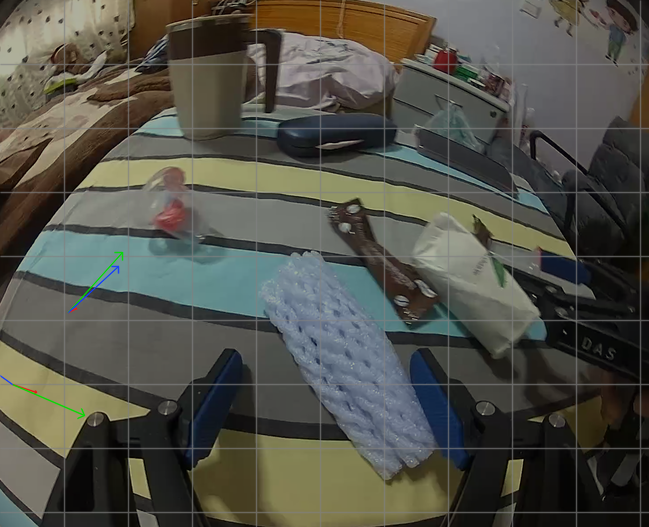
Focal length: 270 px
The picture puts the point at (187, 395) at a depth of eight centimetres.
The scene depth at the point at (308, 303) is thirteen centimetres.
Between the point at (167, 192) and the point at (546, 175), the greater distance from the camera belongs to the point at (546, 175).
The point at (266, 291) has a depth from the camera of fourteen centimetres.
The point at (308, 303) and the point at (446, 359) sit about eight centimetres from each other.
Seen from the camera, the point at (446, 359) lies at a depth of fourteen centimetres.
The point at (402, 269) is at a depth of sixteen centimetres.
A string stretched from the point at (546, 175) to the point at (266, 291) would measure eighty-nine centimetres.
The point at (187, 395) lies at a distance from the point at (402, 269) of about thirteen centimetres.
